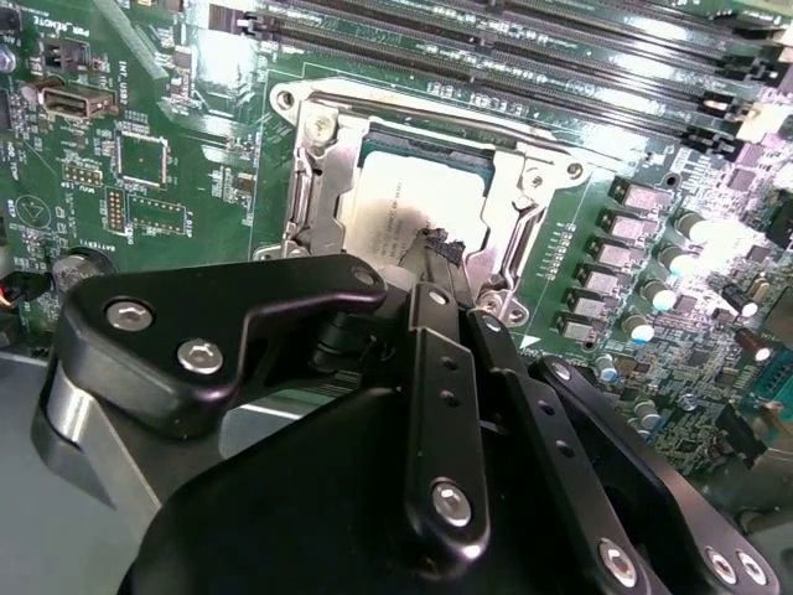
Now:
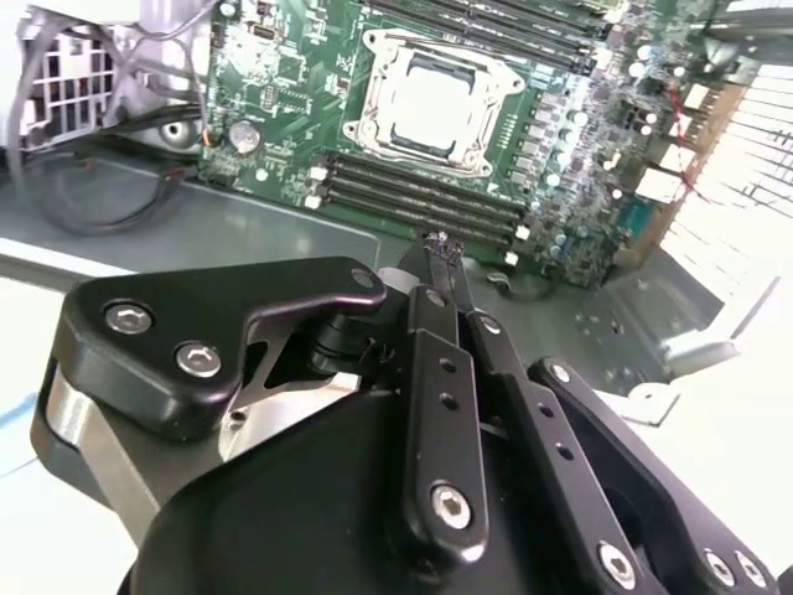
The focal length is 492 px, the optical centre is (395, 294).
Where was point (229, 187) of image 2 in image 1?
hidden
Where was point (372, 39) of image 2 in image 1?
[287, 100]
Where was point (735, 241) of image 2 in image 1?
out of view
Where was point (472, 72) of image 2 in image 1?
[488, 155]
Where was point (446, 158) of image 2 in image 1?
hidden
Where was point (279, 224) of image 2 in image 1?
hidden
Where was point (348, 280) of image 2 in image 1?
on the gripper
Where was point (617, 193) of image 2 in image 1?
[758, 353]
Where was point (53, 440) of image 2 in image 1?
on the gripper
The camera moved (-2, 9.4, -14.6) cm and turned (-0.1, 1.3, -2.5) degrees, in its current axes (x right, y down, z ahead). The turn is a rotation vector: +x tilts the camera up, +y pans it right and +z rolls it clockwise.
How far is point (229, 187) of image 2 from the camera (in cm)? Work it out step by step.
Same point in image 1: hidden, so can't triangulate
Depth by eye ≈ 34.5 cm
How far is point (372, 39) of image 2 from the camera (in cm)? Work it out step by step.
Same point in image 1: (287, 100)
Lens distortion: small
With the camera's turn undone = (287, 100) rotated by (0.1, -1.3, 2.5) degrees = (284, 93)
Disparity in x = 284 − 372 = -88 px
Pixels from centre = 284 − 395 = -111 px
Depth = (focal length × move right − pixels from centre × move ahead) ÷ disparity = (492 × (-2) − (-111) × (-14.6)) ÷ (-88) = (-984 − 1620.6) ÷ (-88) = -2604.6 ÷ (-88) = 29.6 cm
